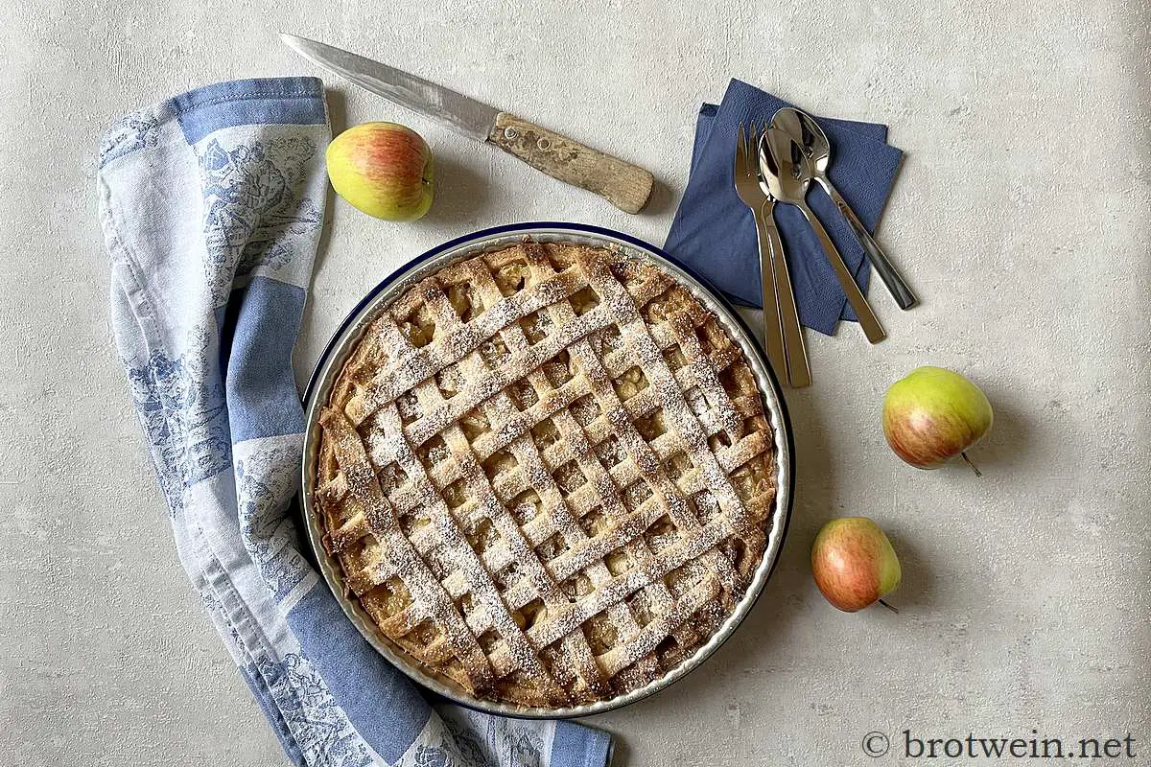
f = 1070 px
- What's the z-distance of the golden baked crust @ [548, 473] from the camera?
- 62 cm.
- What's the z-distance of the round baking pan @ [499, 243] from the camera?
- 63 cm.
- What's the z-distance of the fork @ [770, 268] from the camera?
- 66 cm.
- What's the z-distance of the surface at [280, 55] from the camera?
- 67 cm.
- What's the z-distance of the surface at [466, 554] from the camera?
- 61 cm.
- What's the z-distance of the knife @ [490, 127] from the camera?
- 66 cm.
